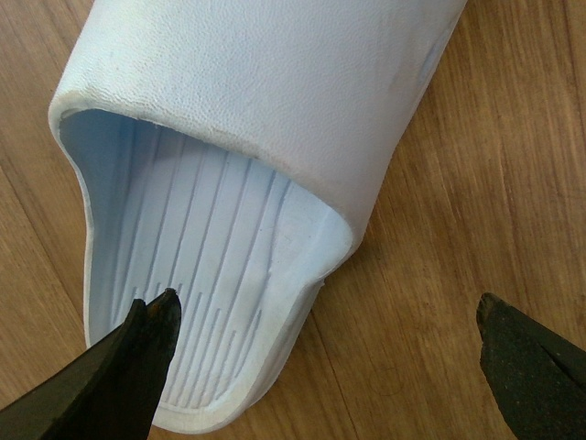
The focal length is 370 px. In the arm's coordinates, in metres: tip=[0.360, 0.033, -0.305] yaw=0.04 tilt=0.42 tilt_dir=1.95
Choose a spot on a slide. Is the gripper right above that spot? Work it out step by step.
Slide: at (275, 83)
Where the gripper would land: (326, 285)
Offset right in the image ≈ -0.010 m
Offset up in the image ≈ 0.051 m
Image right, in the arm's axes = (cos(yaw), sin(yaw)) = (cos(0.04), sin(0.04)) = (0.999, 0.040)
Image up, in the arm's axes = (-sin(yaw), cos(yaw)) = (-0.040, 0.999)
Move = offset right × image right + offset up × image up = -0.010 × (0.999, 0.040) + 0.051 × (-0.040, 0.999) = (-0.012, 0.051) m
New position = tip + move = (0.360, 0.033) + (-0.012, 0.051) = (0.348, 0.084) m
Length of the move = √((-0.012)² + 0.051²) = 0.052 m
Lined up (within 0.02 m)? 0.052 ≥ 0.02, so no
